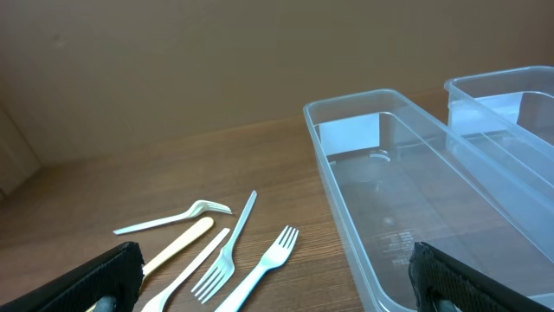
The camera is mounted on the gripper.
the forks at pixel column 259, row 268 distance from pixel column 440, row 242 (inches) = 7.4
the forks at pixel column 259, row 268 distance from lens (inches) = 11.5
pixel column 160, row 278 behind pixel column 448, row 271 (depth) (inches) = 9.3
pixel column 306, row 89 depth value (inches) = 23.3
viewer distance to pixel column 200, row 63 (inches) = 21.6
